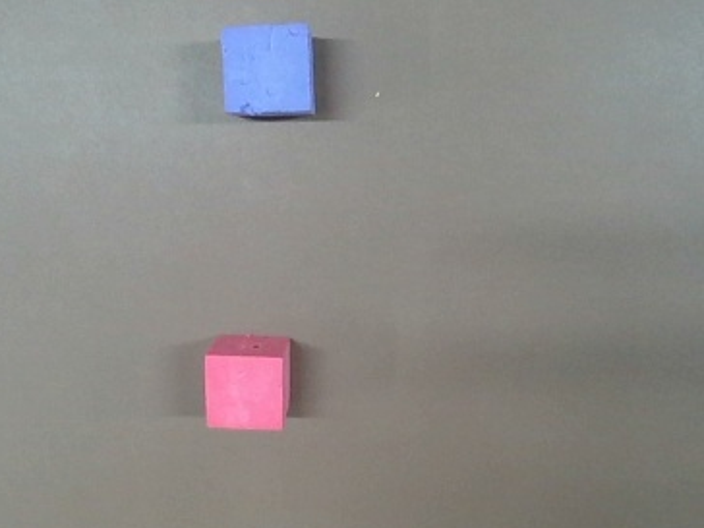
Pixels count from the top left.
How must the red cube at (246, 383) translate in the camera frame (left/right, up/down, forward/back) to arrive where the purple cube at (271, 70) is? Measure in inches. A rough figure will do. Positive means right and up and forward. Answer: [1, 9, -2]
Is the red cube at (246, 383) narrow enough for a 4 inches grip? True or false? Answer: true
